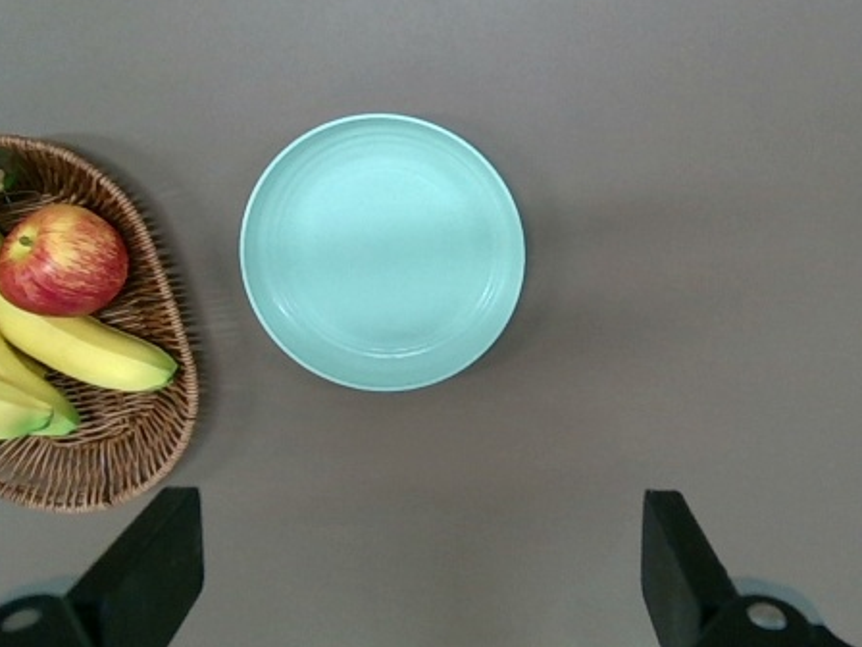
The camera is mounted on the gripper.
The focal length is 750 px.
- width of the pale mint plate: 7.8 in.
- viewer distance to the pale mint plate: 21.1 in.
